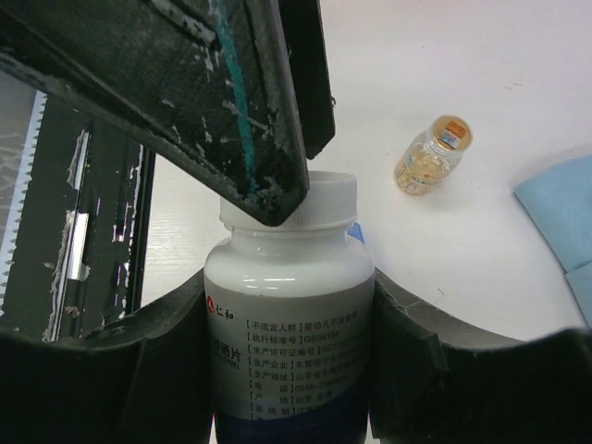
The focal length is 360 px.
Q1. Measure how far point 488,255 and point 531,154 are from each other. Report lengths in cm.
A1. Approximately 15.1 cm

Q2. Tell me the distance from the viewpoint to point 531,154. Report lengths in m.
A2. Approximately 0.441 m

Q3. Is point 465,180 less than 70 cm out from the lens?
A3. Yes

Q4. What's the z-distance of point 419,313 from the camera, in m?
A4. Approximately 0.088 m

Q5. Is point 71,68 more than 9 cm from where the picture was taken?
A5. No

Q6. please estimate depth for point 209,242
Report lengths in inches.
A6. Approximately 14.8 in

